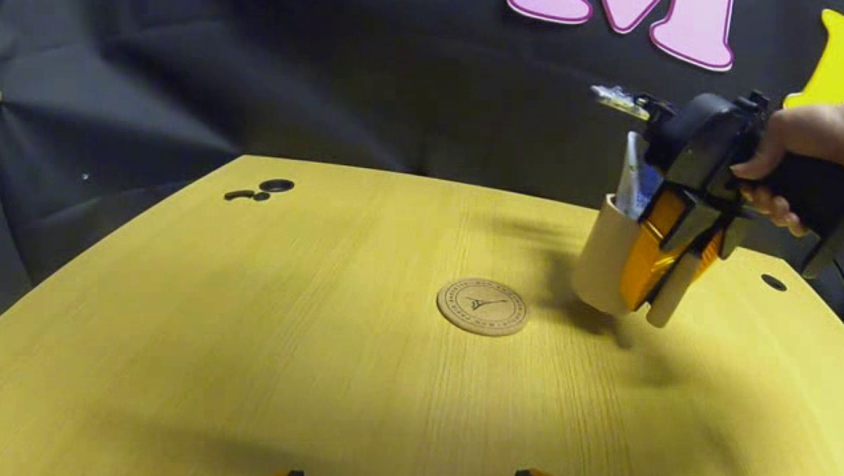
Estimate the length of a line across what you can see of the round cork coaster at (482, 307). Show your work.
Real span ≈ 9.0 cm
Edge pixels: (437, 295), (527, 318)
Apparent span = √((527 - 437)² + (318 - 295)²) = 93 px
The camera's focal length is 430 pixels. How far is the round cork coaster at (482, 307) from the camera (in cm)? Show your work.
Depth = focal length × real span / apparent span = 430 × 9.0 / 93 = 41.6 cm
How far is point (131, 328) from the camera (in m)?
0.309
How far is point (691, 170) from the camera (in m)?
0.232
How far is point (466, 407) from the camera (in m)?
0.293
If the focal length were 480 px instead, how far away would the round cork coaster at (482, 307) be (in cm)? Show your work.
Depth = focal length × real span / apparent span = 480 × 9.0 / 93 = 46.5 cm
